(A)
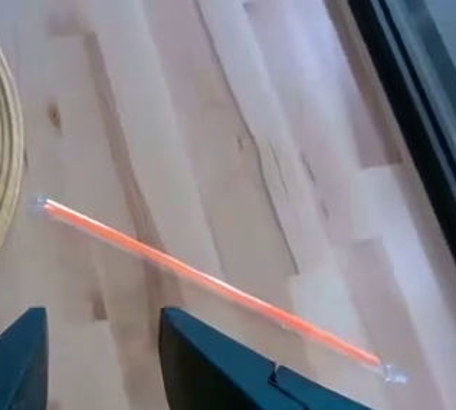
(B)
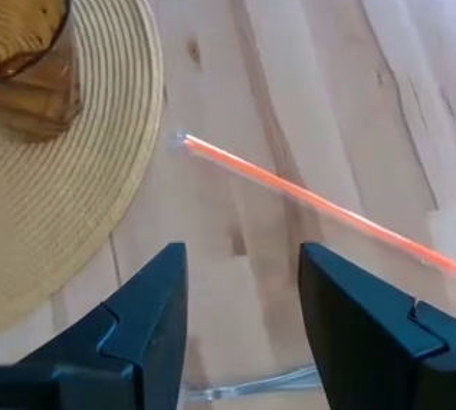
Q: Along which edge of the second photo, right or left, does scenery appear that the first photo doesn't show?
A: left
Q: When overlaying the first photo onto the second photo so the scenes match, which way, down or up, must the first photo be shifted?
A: up
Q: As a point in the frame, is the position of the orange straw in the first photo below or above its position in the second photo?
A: below
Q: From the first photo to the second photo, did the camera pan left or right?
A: left
